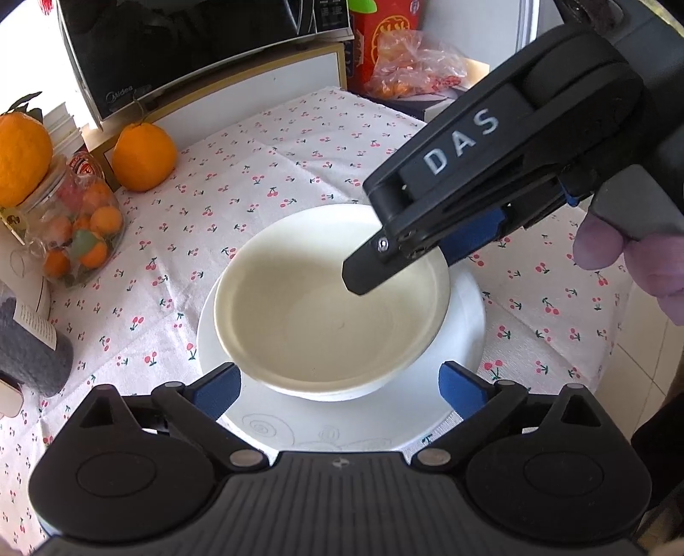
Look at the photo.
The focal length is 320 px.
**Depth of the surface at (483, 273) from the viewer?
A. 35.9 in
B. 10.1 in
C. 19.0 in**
B. 10.1 in

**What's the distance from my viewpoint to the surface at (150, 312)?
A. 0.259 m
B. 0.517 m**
A. 0.259 m

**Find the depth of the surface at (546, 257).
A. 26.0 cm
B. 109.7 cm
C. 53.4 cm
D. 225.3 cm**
A. 26.0 cm

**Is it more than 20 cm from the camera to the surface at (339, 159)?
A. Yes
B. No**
A. Yes

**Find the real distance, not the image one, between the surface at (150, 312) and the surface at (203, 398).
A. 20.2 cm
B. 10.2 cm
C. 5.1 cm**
A. 20.2 cm

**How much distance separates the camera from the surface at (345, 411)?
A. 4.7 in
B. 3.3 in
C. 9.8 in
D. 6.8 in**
D. 6.8 in

